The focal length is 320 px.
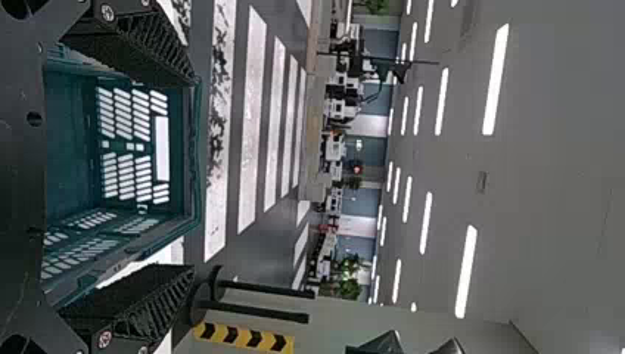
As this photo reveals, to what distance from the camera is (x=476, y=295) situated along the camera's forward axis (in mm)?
3701

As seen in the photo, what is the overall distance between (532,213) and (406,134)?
24.112 feet

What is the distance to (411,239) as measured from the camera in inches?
297.63

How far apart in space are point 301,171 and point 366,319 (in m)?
4.273

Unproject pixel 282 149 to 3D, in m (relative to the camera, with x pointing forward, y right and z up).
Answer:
(4.841, -0.459, 0.390)

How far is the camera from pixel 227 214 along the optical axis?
297.5cm

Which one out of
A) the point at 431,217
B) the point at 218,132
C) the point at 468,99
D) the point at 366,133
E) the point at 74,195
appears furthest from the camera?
the point at 366,133

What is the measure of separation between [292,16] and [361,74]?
18.583 feet

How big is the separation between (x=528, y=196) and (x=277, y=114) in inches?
120.68

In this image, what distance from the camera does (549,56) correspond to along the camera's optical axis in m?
2.776

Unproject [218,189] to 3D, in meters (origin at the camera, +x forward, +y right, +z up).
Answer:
(2.715, -0.796, -0.119)

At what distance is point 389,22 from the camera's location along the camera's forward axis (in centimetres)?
1308.8

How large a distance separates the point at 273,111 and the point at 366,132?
31.973ft

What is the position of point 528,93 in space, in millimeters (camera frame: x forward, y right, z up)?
(3058, 2082, 791)

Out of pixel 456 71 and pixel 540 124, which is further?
pixel 456 71

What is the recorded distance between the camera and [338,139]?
31.120ft

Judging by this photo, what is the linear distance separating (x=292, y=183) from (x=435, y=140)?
3013 mm

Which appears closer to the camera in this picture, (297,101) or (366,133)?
(297,101)

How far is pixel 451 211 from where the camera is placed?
495.2cm

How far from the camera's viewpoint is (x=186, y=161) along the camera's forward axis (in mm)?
427

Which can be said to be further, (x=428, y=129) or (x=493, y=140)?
(x=428, y=129)

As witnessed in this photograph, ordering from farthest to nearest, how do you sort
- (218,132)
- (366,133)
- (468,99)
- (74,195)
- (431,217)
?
(366,133)
(431,217)
(468,99)
(218,132)
(74,195)

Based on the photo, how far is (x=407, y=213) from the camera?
8.367 m
